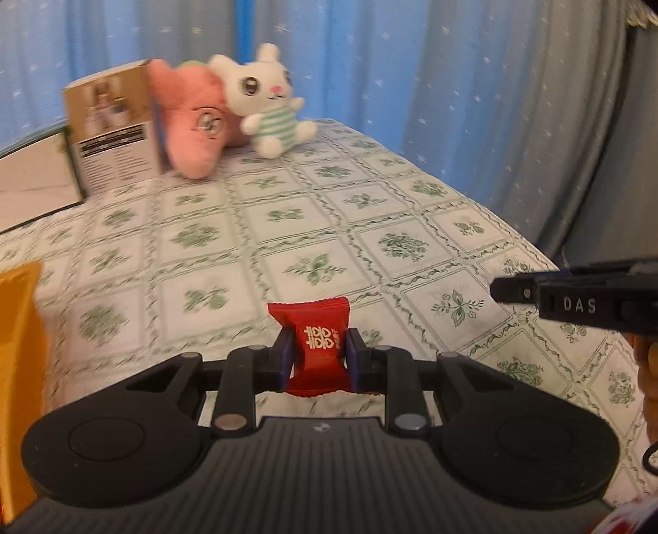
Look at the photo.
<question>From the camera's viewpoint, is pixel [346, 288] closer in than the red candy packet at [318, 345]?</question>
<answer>No.</answer>
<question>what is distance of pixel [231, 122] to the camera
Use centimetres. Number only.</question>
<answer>44.1</answer>
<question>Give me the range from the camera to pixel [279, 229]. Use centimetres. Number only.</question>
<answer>31.7</answer>
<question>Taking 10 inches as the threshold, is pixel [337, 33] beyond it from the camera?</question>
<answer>Yes.</answer>
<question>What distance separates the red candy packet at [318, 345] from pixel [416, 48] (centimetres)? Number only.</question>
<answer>77.6</answer>
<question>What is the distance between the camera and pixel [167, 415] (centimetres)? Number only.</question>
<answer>5.7</answer>
